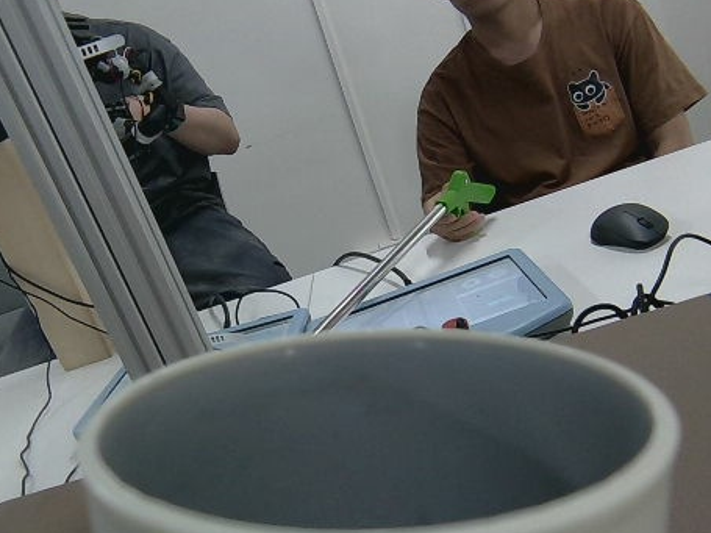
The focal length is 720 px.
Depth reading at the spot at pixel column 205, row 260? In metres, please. Looks like 1.44 metres.
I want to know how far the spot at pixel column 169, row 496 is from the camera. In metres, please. Maybe 0.12 metres.
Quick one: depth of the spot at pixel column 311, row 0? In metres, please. 2.28 metres from the camera.
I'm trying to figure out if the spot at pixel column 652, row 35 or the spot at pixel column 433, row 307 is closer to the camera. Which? Pretty sure it's the spot at pixel column 433, row 307.
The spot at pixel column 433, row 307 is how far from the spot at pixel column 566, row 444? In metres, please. It comes to 0.77 metres.
